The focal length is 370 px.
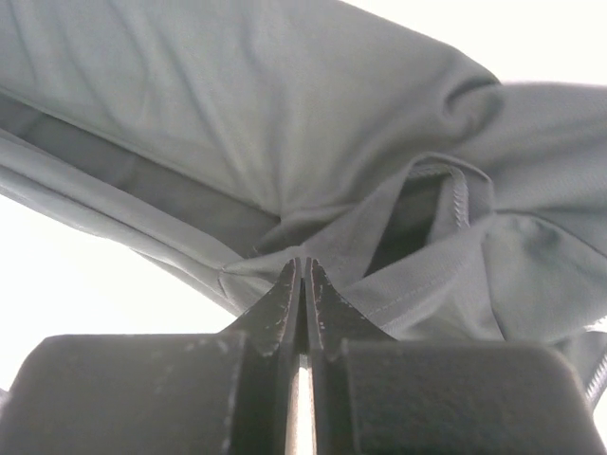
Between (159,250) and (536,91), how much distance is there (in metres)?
0.212

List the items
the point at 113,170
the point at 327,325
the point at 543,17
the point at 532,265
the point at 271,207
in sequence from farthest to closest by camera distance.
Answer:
1. the point at 113,170
2. the point at 271,207
3. the point at 532,265
4. the point at 543,17
5. the point at 327,325

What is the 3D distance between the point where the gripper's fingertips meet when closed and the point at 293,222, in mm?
67

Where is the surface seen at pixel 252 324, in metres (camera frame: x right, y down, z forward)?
(-0.012, 0.021, 0.085)

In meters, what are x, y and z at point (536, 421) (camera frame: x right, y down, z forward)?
(0.019, 0.015, 0.030)

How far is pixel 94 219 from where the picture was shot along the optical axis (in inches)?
8.92

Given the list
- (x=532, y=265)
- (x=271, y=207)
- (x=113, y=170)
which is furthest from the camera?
(x=113, y=170)

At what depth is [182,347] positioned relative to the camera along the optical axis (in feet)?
0.112

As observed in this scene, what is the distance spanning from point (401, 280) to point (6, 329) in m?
0.411

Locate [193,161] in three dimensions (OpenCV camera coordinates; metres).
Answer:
(-0.069, -0.044, 0.230)

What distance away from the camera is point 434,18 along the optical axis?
0.167m

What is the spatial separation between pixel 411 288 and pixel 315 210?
2.72 inches

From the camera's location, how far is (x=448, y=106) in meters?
0.169

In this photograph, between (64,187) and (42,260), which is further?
(42,260)

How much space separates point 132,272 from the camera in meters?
0.282

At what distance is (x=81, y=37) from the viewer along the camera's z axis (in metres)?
0.232

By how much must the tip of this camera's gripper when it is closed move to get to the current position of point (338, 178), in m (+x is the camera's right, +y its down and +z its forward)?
(0.020, -0.047, 0.052)

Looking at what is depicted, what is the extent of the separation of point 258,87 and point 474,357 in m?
0.196

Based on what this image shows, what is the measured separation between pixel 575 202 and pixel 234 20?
0.189 meters

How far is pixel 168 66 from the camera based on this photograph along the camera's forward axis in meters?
0.218

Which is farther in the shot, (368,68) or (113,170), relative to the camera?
(113,170)

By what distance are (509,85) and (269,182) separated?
128mm

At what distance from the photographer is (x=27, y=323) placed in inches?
14.01

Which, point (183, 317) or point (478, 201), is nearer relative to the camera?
point (478, 201)

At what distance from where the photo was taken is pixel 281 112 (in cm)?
20.2

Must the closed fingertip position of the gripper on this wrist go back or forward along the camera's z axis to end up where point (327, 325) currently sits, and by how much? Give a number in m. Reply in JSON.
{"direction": "back", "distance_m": 0.065}

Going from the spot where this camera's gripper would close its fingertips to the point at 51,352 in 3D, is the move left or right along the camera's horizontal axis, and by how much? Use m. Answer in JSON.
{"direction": "left", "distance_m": 0.022}
